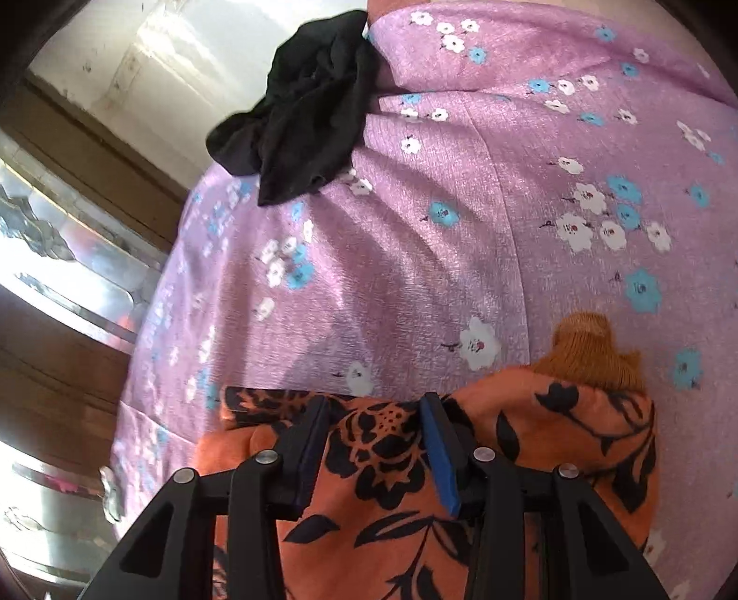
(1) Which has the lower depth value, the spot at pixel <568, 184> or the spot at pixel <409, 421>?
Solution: The spot at pixel <409, 421> is in front.
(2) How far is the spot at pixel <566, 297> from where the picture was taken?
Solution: 4.7 inches, roughly.
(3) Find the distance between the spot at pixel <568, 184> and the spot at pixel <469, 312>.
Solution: About 4.5 inches apart.
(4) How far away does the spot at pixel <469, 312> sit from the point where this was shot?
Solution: I'd say 5.7 inches.
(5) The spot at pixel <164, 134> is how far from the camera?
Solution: Roughly 27.0 inches from the viewpoint.
